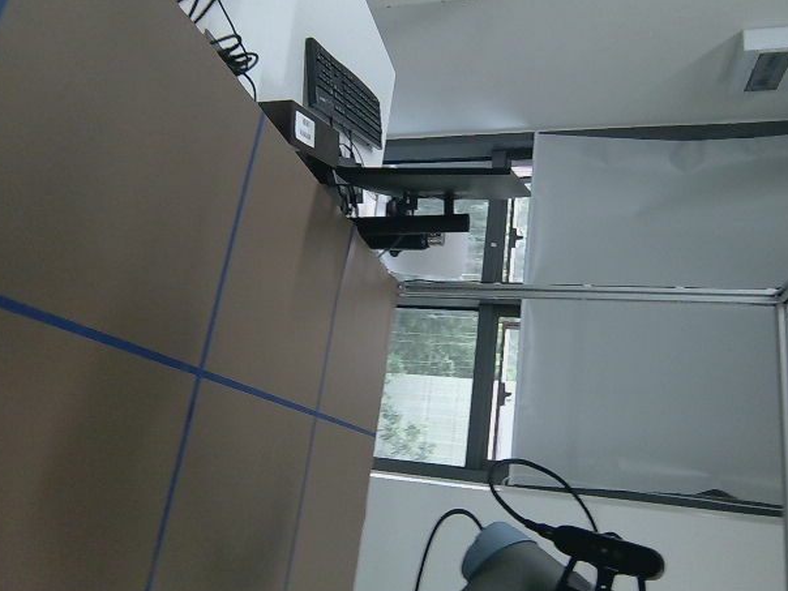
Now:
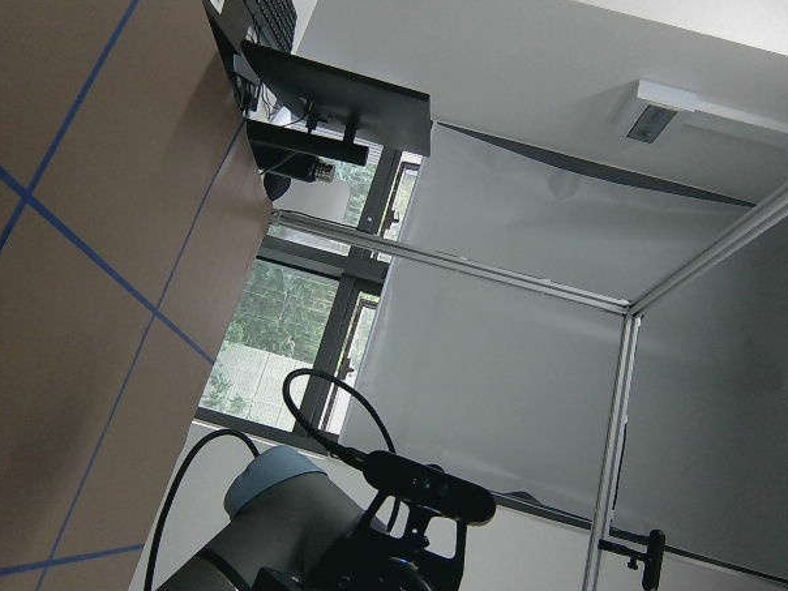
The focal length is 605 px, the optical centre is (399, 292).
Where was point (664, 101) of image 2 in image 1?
[777, 44]
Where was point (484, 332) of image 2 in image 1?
[637, 330]
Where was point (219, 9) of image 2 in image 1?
[312, 144]
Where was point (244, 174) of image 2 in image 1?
[365, 264]
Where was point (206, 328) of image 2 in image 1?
[363, 409]
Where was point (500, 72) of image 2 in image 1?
[589, 68]
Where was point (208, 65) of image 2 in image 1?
[313, 198]
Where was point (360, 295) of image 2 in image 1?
[501, 319]
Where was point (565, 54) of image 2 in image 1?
[653, 32]
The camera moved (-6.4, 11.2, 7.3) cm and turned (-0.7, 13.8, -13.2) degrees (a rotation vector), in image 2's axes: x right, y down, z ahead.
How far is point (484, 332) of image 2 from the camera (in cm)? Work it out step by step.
In image 1: (637, 330)
Lens distortion: small
Corrected for the turn = (637, 330) rotated by (0.7, -13.8, 13.2) degrees = (469, 355)
Parallax in y = 355 - 332 = 23 px
Pixels from centre = 355 - 292 = 63 px
Depth = (focal length * move down - pixels from centre * move ahead) / parallax = (605 * 11.2 - 63 * 7.3) / 23 = (6776 - 459.9) / 23 = 6316.1 / 23 = 274.6 cm
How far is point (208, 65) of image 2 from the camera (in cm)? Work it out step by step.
In image 1: (313, 198)
Lens distortion: small
Corrected for the turn = (313, 198) rotated by (0.7, -13.8, 13.2) degrees = (184, 149)
Parallax in y = 149 - 65 = 84 px
Pixels from centre = 149 - 292 = -143 px
Depth = (focal length * move down - pixels from centre * move ahead) / parallax = (605 * 11.2 - (-143) * 7.3) / 84 = (6776 - (-1043.9)) / 84 = 7819.9 / 84 = 93.1 cm
